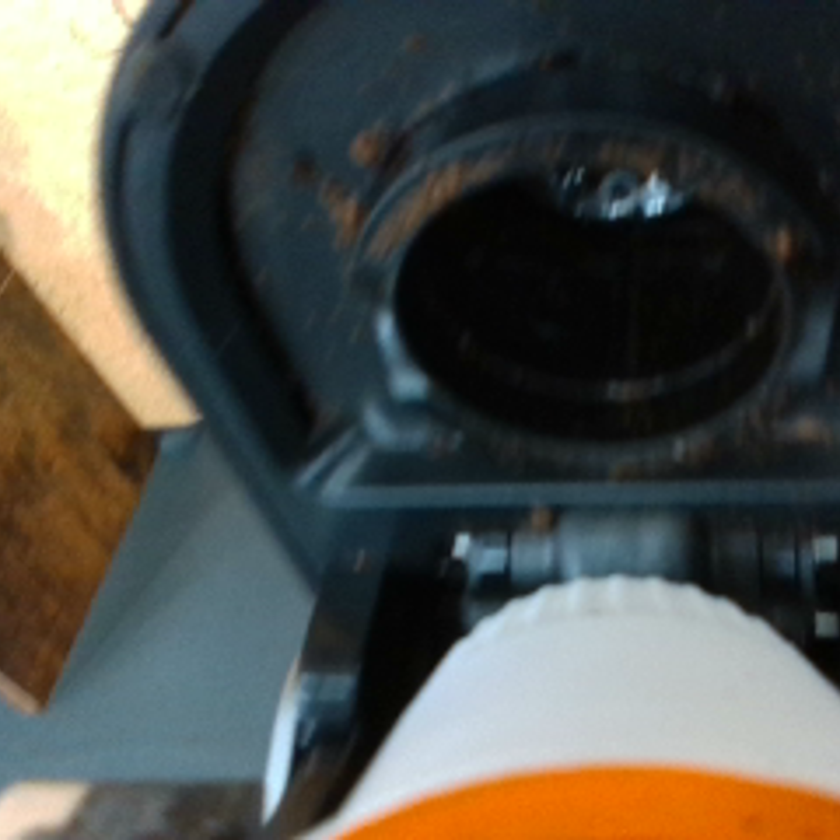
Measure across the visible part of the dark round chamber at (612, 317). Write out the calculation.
True size ≈ 4.8 cm
Edge pixels: (396, 286), (777, 341)
Size in pixels = √((777 − 396)² + (341 − 286)²) = 385 px
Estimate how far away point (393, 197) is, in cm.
12.2
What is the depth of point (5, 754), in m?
0.529
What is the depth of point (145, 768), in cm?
49.5
